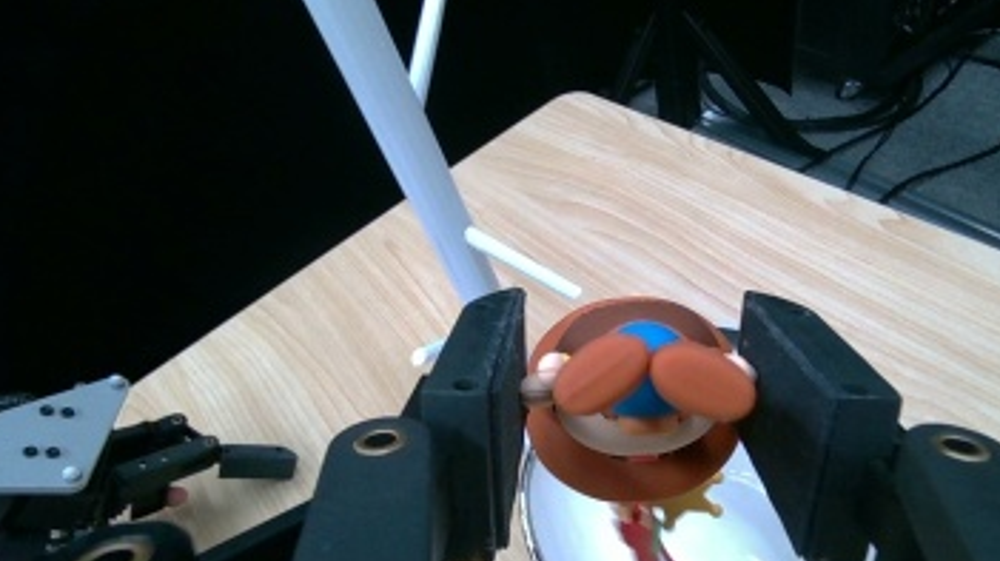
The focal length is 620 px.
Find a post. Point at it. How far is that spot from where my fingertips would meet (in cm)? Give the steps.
Where the fingertips would meet: at (631, 357), depth ~ 11.2 cm
Post: at (394, 121), depth ~ 21.4 cm
Ahead = object depth - fingertip depth = 21.4 - 11.2 = 10.2 cm
Right of the fingertips ~ -7.4 cm
Down from the fingertips ~ -7.6 cm
Distance = sqrt(ahead**2 + right**2 + down**2) = sqrt(10.2**2 + (-7.4)**2 + (-7.6)**2) = 14.7 cm
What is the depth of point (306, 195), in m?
1.05
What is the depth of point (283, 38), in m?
0.93
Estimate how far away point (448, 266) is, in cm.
26.7
